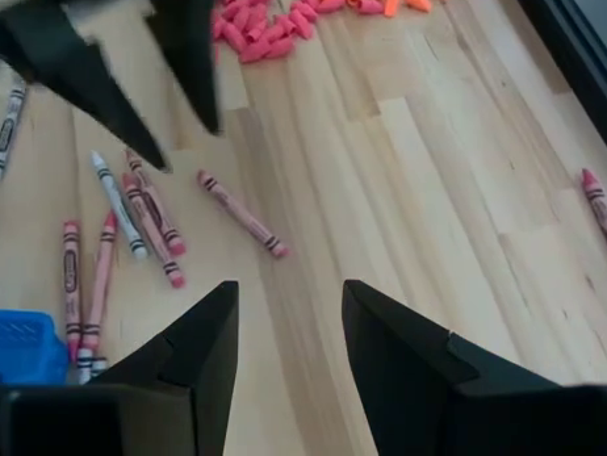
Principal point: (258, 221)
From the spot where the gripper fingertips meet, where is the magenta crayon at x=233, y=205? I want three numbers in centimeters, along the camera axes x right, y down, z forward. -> [-2.4, -3.0, 18.5]
